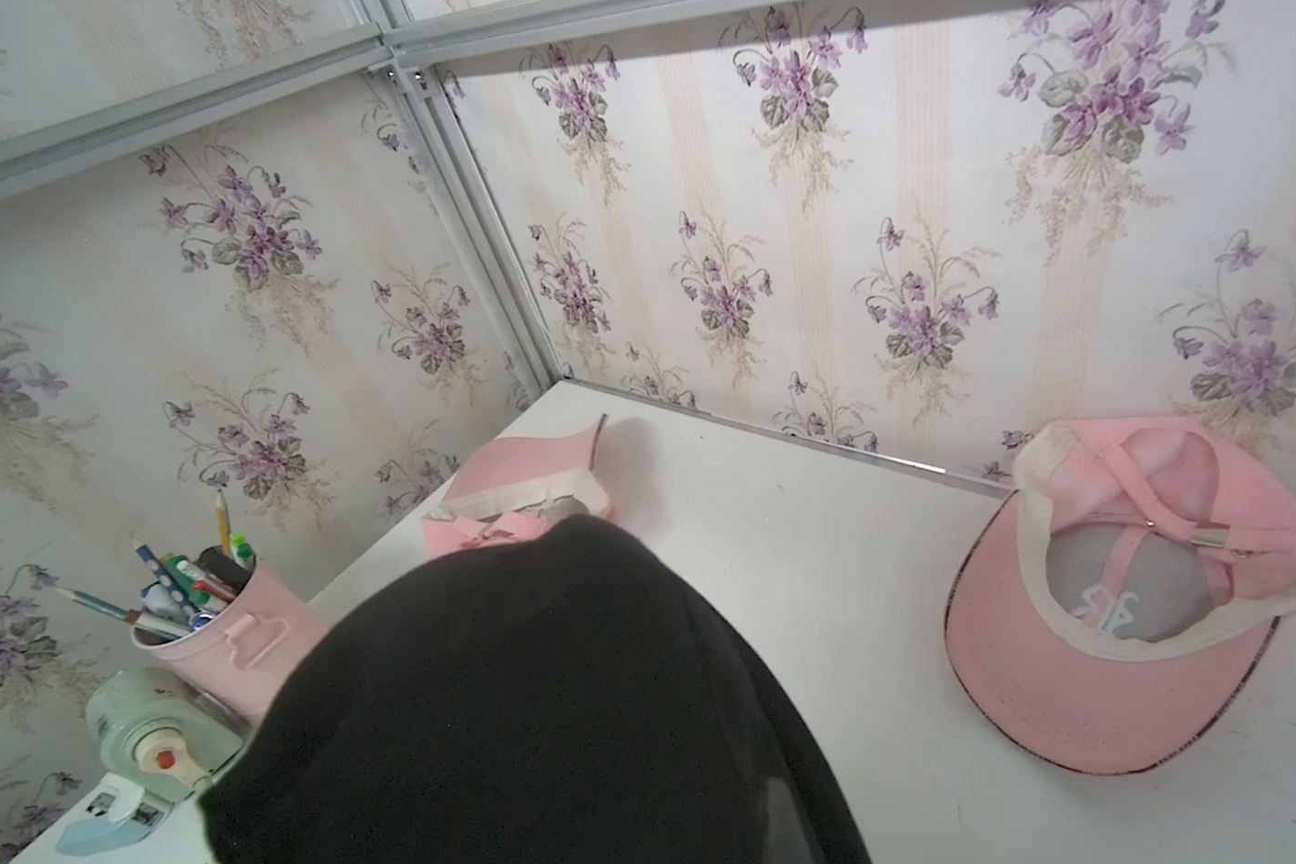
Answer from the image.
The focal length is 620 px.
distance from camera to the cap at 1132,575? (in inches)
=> 17.6
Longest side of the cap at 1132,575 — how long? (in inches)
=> 10.4
